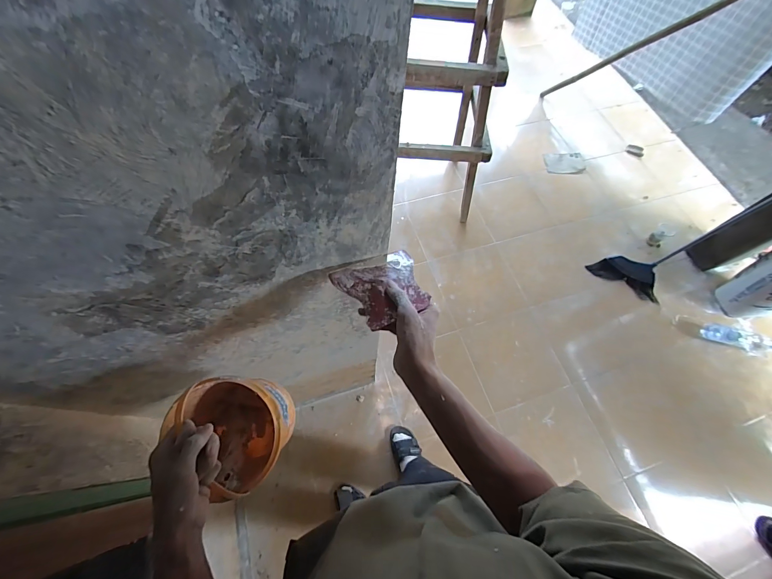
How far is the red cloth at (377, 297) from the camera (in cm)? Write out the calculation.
Opposite edges: (337, 289), (408, 254)
Actual size ≈ 10.8 cm
Apparent size = sqrt((408 - 337)^2 + (289 - 254)^2) = 79 px
Focal length ≈ 330 px
Distance from the camera = focal length * actual size / apparent size = 330 * 10.8 / 79 = 45.1 cm
